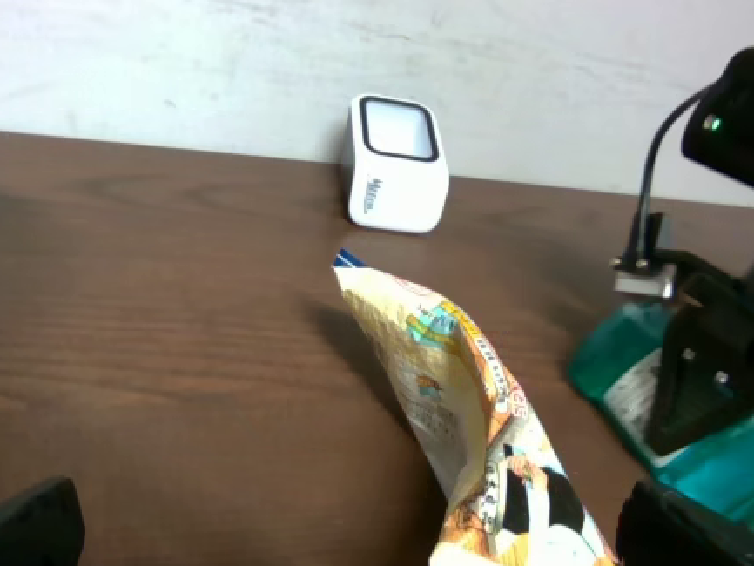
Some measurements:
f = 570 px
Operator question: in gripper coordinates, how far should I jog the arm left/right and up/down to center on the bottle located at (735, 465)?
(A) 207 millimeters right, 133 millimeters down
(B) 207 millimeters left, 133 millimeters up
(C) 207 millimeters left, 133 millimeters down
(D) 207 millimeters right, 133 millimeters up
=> (A) 207 millimeters right, 133 millimeters down
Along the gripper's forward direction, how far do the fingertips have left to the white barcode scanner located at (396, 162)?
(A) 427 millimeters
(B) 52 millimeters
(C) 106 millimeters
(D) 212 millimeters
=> (A) 427 millimeters
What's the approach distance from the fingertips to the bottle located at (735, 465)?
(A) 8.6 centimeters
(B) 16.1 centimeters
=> (B) 16.1 centimeters
